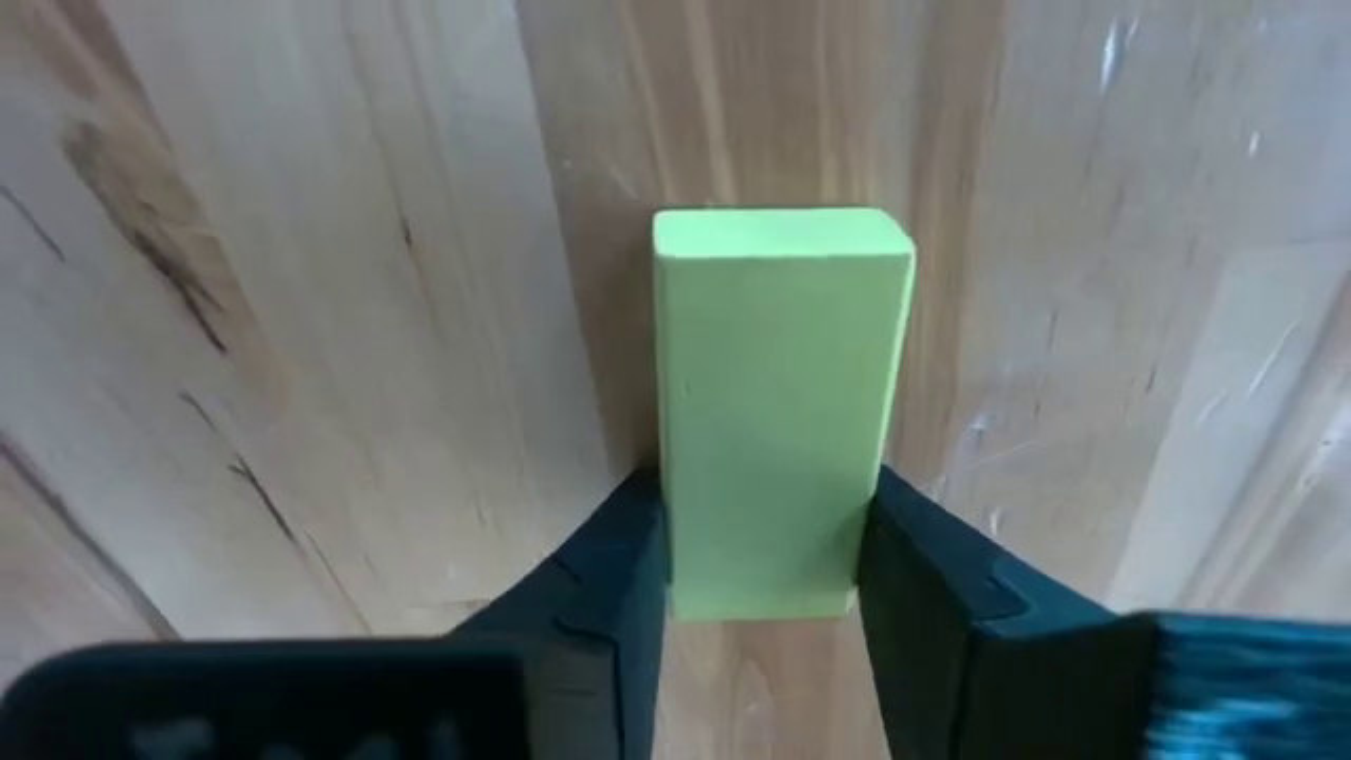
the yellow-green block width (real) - 1 inch
